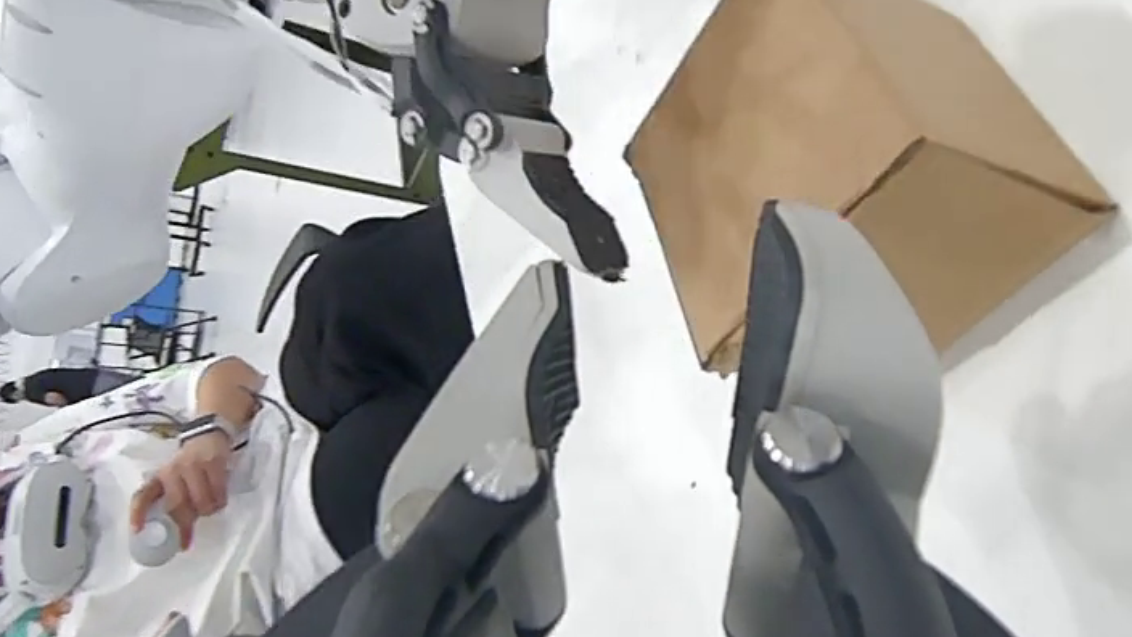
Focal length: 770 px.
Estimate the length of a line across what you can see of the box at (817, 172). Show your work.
Actual size ≈ 10.9 cm
Edge pixels: (700, 33), (957, 340)
Size in the image = √((957 − 700)² + (340 − 33)²) = 400 px
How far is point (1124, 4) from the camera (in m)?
0.201
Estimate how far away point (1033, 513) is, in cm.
20.6
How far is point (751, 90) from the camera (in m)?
0.192
